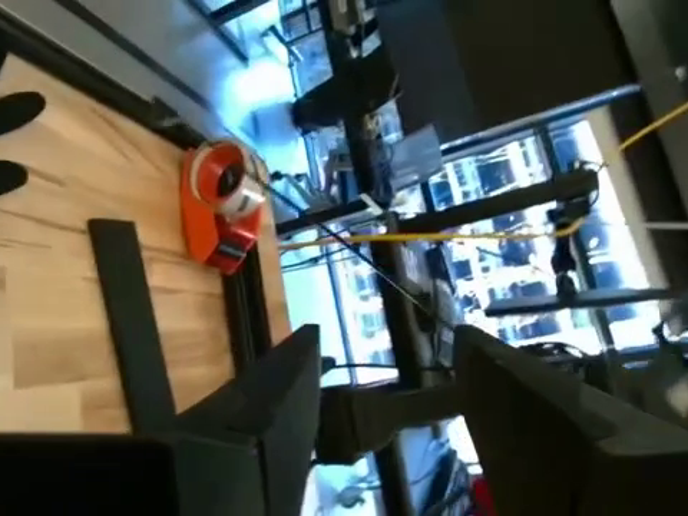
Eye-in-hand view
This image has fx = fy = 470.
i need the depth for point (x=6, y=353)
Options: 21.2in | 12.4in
12.4in
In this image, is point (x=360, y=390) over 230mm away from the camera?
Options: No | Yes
Yes
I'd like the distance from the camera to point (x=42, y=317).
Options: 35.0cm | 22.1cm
35.0cm
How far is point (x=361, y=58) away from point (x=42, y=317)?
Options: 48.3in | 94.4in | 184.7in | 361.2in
94.4in
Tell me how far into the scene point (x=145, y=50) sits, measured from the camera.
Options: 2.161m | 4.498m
2.161m
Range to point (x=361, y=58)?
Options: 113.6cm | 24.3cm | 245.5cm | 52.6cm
245.5cm
